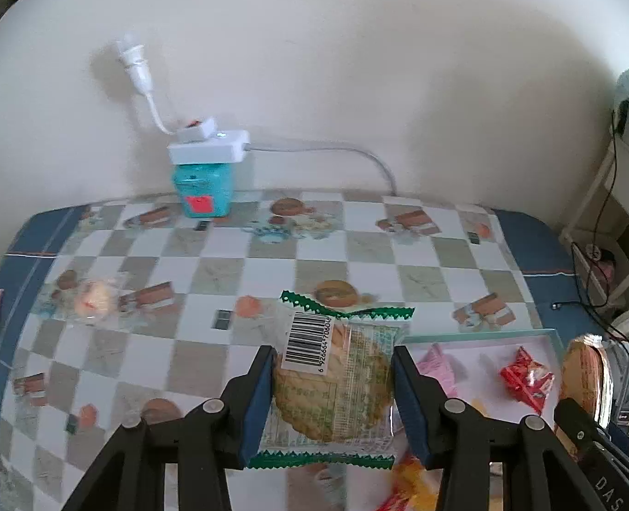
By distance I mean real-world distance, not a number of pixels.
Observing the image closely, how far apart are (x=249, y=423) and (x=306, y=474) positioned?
194 mm

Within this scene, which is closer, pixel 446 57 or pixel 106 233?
pixel 446 57

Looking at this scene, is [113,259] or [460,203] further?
[460,203]

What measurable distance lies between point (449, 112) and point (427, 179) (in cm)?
13.0

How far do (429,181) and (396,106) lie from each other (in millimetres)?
154

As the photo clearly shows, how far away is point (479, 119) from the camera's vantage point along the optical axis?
368 millimetres

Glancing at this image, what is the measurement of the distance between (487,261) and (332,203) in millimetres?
265

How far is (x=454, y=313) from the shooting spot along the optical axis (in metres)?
0.317

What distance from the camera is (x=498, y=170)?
1.411 feet

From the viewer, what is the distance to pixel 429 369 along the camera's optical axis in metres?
0.229

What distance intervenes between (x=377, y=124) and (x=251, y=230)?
249 mm

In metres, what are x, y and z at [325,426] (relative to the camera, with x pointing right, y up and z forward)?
(0.004, -0.064, 0.093)

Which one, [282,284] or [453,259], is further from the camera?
[453,259]

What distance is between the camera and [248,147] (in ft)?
1.214

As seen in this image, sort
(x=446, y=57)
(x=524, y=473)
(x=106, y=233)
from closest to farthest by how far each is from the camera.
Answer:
(x=524, y=473) < (x=446, y=57) < (x=106, y=233)

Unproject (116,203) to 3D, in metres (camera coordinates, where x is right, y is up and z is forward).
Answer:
(-0.391, 0.112, 0.452)

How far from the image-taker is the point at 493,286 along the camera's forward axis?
34.8 cm

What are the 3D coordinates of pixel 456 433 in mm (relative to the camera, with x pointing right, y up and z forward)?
(37, -46, 57)

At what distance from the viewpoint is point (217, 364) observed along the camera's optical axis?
26.9 centimetres

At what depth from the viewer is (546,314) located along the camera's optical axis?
1.035 feet

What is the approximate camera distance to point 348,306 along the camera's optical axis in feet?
1.061

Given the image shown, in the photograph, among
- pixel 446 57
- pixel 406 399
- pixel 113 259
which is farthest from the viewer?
pixel 113 259

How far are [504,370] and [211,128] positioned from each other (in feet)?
1.540
